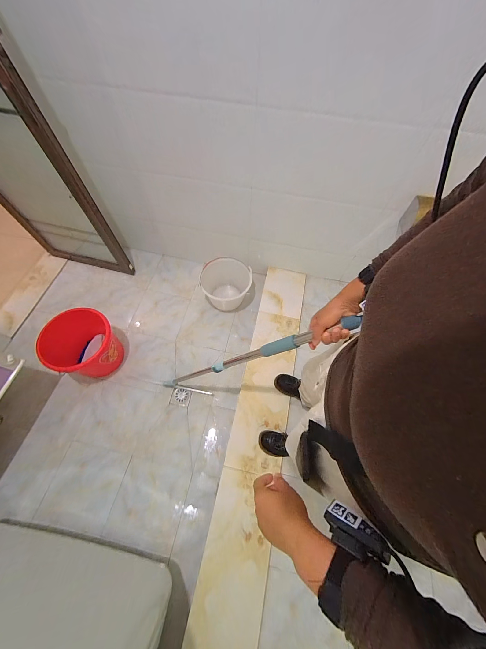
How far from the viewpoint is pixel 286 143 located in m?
0.931

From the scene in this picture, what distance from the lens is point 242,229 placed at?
1295 millimetres

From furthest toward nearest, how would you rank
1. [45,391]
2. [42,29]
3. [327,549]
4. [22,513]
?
[45,391] → [22,513] → [42,29] → [327,549]

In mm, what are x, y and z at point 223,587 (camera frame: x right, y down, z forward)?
(-71, 956, 858)

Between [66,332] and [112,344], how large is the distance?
24.9cm

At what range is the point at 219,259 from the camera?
1.401 meters

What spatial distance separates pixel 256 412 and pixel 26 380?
125.3 cm

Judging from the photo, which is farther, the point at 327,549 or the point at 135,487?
the point at 135,487

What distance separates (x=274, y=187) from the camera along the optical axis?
1.075 meters

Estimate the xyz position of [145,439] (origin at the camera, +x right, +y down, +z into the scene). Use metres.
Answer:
(-0.465, 0.550, 1.125)

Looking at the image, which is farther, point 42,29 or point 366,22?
point 42,29

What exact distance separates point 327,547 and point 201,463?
3.186 feet

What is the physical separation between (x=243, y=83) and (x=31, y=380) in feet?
5.612

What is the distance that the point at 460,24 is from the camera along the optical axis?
595 mm

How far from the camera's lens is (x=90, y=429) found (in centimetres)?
112.9

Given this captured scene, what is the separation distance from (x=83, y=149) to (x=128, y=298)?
0.770 m

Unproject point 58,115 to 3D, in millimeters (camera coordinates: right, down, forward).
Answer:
(-786, -887, 1003)

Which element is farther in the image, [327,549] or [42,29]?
[42,29]

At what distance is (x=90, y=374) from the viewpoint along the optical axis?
127.4 centimetres

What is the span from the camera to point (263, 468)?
101.0cm

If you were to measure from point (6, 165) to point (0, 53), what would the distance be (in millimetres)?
497

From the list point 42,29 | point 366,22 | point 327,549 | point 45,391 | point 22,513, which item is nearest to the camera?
point 327,549

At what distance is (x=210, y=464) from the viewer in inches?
43.96
